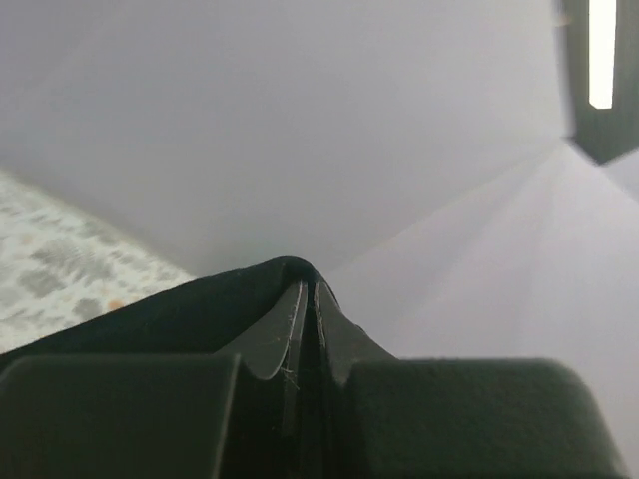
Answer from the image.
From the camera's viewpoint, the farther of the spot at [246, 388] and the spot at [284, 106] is the spot at [284, 106].
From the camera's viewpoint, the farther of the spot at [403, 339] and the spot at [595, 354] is the spot at [403, 339].
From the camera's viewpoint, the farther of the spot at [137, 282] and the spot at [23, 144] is the spot at [137, 282].
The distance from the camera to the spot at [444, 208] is 108.8cm.
